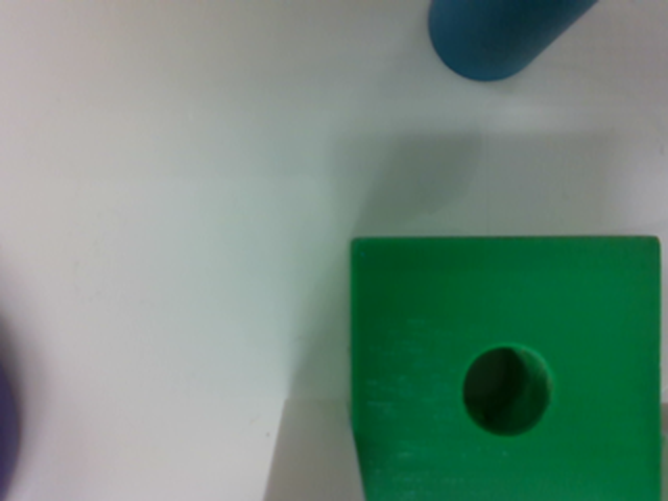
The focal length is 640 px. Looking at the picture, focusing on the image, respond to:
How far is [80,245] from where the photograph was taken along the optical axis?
152 millimetres

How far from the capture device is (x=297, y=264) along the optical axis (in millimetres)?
153

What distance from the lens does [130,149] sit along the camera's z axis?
15.2 cm

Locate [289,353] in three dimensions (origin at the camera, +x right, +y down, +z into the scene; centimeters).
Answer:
(-1.1, 2.5, 15.3)

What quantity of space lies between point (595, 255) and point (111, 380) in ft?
0.45

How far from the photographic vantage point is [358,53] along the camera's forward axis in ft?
0.50

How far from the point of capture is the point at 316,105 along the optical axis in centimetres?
15.3

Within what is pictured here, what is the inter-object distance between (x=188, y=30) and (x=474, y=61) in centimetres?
6.7

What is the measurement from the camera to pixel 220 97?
153 mm

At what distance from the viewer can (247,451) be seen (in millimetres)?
153

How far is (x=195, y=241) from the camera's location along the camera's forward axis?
0.15 metres

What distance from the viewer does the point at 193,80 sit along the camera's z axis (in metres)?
0.15

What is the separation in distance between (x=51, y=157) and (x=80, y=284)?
3.1cm

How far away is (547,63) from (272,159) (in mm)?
70

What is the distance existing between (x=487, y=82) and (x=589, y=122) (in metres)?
0.03

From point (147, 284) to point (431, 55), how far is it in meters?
0.09

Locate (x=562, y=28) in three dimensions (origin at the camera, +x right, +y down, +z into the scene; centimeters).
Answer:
(4.2, -4.1, 12.0)

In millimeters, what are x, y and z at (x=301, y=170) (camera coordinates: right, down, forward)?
(-8, -19, 153)
